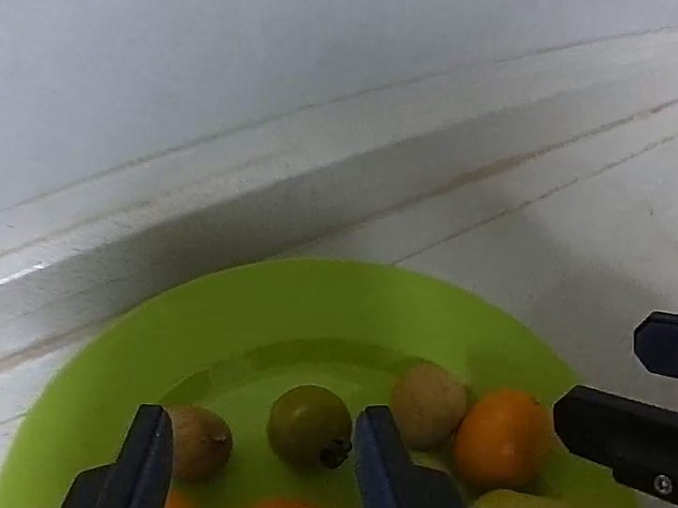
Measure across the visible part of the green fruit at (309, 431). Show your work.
Physical size ≈ 2.8 cm
Opposite edges: (309, 384), (309, 470)
Size in the image = 470 - 384 = 86 px
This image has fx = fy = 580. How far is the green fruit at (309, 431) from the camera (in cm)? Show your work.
Distance from the camera = focal length · physical size / size in the image = 580 · 2.8 / 86 = 18.9 cm
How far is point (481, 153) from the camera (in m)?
0.287
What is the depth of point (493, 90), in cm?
26.8
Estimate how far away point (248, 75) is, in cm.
20.9
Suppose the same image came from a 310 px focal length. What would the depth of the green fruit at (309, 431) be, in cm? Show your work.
Distance from the camera = focal length · physical size / size in the image = 310 · 2.8 / 86 = 10.1 cm
